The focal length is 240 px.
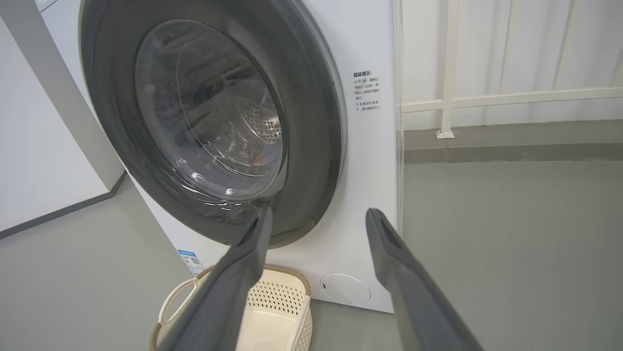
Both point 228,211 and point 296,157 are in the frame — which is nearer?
point 296,157

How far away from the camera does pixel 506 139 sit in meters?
0.96

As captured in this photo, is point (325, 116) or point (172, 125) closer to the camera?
point (325, 116)

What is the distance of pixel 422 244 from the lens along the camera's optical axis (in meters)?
0.65

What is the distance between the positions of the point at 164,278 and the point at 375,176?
28.58 inches

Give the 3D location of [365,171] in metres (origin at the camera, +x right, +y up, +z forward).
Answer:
(0.079, 0.003, 0.348)

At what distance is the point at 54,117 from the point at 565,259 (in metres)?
2.01

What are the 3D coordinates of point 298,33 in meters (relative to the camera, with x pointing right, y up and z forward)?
(-0.014, 0.152, 0.256)

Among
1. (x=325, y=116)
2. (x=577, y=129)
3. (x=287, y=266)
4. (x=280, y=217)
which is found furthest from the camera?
(x=577, y=129)

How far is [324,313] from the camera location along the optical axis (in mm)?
529

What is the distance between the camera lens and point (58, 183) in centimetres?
127.3

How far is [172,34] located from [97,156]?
1370mm

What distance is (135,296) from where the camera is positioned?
2.182 feet

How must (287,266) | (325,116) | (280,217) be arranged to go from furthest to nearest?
(287,266) > (280,217) > (325,116)

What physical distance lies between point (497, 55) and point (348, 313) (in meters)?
1.05

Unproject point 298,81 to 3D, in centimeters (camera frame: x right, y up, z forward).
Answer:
(-1.5, 10.7, 27.6)

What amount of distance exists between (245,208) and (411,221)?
1.793 ft

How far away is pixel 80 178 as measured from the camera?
1.27m

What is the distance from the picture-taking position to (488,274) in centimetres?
52.7

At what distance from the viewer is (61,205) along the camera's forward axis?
1338 mm

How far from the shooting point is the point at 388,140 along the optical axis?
315 mm

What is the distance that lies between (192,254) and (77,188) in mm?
1219

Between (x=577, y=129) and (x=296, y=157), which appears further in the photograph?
(x=577, y=129)
